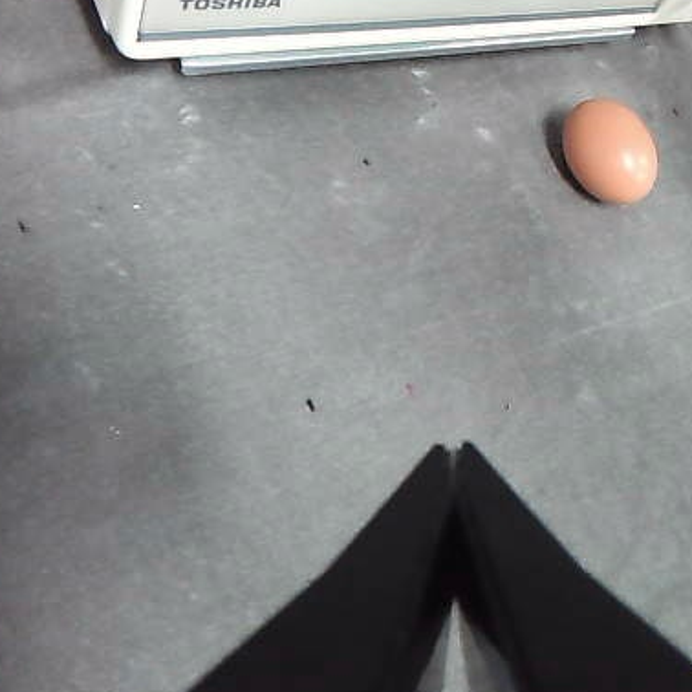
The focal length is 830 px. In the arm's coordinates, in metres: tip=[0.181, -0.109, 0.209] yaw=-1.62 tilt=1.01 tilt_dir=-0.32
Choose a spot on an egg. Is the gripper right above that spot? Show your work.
Egg: pixel (610, 151)
Spot straight below the gripper: (231, 667)
Error right in the picture ≈ 0.149 m
Error up in the picture ≈ 0.242 m
Picture right, in the arm's axes = (cos(yaw), sin(yaw)) = (cos(-1.62), sin(-1.62)) = (-0.049, -0.999)
Picture up, in the arm's axes = (-sin(yaw), cos(yaw)) = (0.999, -0.049)
Move = error right · picture right + error up · picture up = 0.149 · (-0.049, -0.999) + 0.242 · (0.999, -0.049) = (0.234, -0.161) m
Target = tip + move = (0.181, -0.109) + (0.234, -0.161) = (0.415, -0.270) m
Length of the move = √(0.234² + (-0.161)²) = 0.284 m
Lined up (within 0.02 m)? 0.284 ≥ 0.02, so no
